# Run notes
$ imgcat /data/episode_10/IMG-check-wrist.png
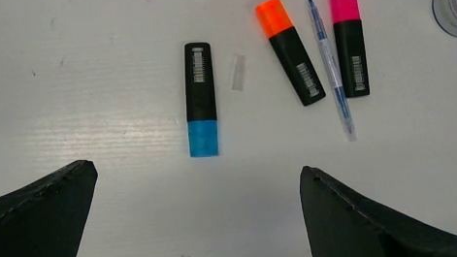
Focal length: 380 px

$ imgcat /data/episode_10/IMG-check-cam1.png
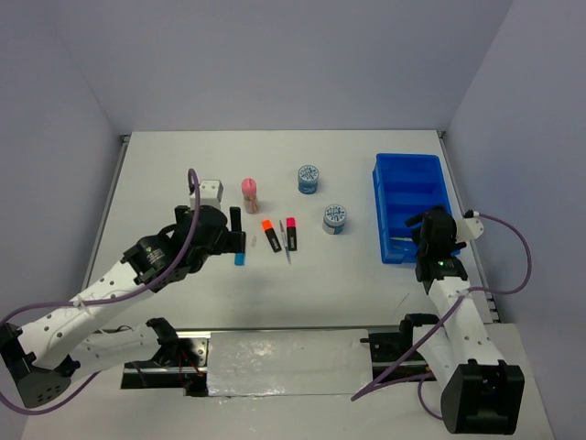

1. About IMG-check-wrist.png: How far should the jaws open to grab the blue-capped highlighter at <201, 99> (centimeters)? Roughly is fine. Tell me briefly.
Around 3 cm across.
